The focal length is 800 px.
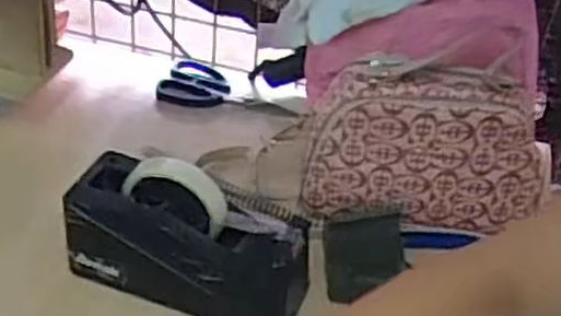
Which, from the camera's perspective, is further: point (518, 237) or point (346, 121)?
point (346, 121)

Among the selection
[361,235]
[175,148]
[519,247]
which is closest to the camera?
[519,247]

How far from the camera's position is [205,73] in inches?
41.42

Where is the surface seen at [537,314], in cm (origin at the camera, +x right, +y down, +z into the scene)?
(13.1, 8.0, 40.6)

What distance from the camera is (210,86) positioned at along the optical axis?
1.021 m

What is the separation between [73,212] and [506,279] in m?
0.398

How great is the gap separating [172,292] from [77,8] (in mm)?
542

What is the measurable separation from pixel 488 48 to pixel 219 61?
1.403ft

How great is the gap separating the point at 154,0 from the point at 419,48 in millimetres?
391

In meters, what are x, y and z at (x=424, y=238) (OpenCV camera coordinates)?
(0.146, 0.082, 0.809)

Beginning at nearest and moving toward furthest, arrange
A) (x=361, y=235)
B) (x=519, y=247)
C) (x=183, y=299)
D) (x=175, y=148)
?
(x=519, y=247) → (x=183, y=299) → (x=361, y=235) → (x=175, y=148)

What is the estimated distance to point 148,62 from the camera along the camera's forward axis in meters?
1.099

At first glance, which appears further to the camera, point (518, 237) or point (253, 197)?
point (253, 197)

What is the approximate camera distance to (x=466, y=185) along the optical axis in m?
0.778

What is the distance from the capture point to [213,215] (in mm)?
674

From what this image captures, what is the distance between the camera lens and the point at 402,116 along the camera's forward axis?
73.0cm

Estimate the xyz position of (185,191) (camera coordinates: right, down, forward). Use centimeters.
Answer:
(-7.9, 2.8, 66.6)

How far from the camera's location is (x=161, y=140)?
3.121 ft

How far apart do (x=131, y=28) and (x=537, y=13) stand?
1.728 ft

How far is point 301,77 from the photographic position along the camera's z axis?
1.019 m

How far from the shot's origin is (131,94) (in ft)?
3.511

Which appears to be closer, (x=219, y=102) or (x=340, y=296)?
(x=340, y=296)

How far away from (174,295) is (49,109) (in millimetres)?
342
